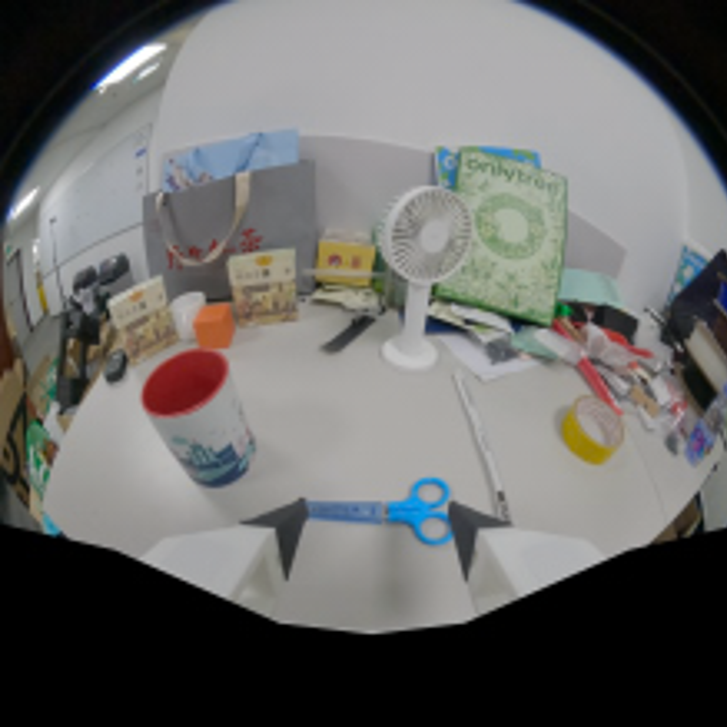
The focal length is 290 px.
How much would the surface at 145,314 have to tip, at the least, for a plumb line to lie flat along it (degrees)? 1
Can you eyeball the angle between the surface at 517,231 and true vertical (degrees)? 23
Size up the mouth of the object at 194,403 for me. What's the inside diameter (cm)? 7.7
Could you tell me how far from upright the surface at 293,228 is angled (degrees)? 1
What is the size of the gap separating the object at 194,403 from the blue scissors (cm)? 6.1
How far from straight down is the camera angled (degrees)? 52
